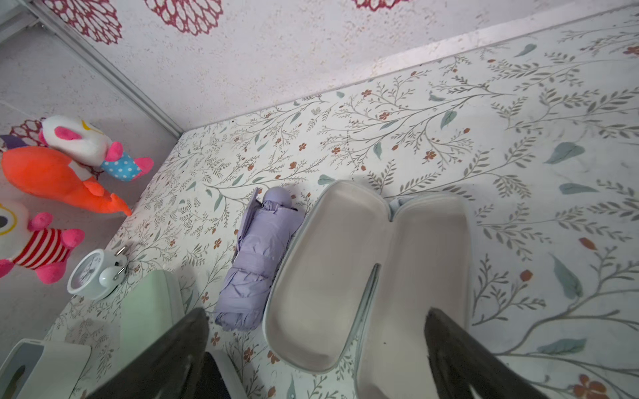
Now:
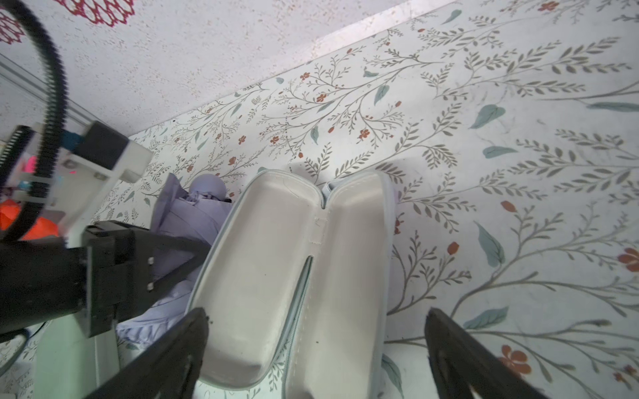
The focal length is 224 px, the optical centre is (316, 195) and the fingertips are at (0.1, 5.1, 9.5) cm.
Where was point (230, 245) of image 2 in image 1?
[303, 248]
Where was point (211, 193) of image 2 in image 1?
[283, 201]
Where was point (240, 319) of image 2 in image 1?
[310, 311]
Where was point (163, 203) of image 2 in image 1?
[249, 212]
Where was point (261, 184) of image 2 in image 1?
[332, 193]
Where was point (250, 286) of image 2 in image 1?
[320, 284]
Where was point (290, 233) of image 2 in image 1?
[357, 240]
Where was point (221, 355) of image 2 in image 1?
[293, 341]
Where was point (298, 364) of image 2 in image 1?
[367, 360]
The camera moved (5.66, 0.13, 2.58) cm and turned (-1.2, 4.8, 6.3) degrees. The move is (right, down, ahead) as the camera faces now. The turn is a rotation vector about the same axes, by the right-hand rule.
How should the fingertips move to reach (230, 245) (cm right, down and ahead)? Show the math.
In image 1: (303, 248)
Lens distortion: small
With the camera's turn undone = (303, 248) rotated by (1.2, -4.8, -6.3) degrees = (290, 246)
Parallax in x = 290 - 230 = 60 px
Pixels from centre = 290 - 316 = -26 px
Depth = (focal length * move right - pixels from centre * move ahead) / parallax = (224 * 5.66 - (-26) * 2.58) / 60 = (1267.84 - (-67.08)) / 60 = 1334.92 / 60 = 22.2 cm
Right of the camera ≈ -8.7 cm
Down from the camera ≈ 4.6 cm
Offset = (right, down, depth) - fingertips = (-8.7, 4.6, 22.2) - (0.1, 5.1, 9.5) = (-8.8, -0.5, 12.7) cm
Between the fingers? no
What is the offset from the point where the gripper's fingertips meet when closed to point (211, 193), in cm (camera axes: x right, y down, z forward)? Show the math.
In image 1: (283, 201)
Lens distortion: small
With the camera's turn undone = (283, 201) rotated by (1.2, -4.8, -6.3) degrees = (264, 201)
Parallax in x = 264 - 211 = 53 px
Pixels from centre = 264 - 316 = -52 px
Depth = (focal length * move right - pixels from centre * move ahead) / parallax = (224 * 5.66 - (-52) * 2.58) / 53 = (1267.84 - (-134.16)) / 53 = 1402 / 53 = 26.5 cm
Right of the camera = (x - centre x) * depth / focal length = (211 - 316) * 26.5 / 224 = -12.4 cm
Down from the camera = (y - centre y) * depth / focal length = (193 - 195) * 26.5 / 224 = -0.2 cm
Offset = (right, down, depth) - fingertips = (-12.4, -0.2, 26.5) - (0.1, 5.1, 9.5) = (-12.5, -5.3, 17.0) cm
Between the fingers? no
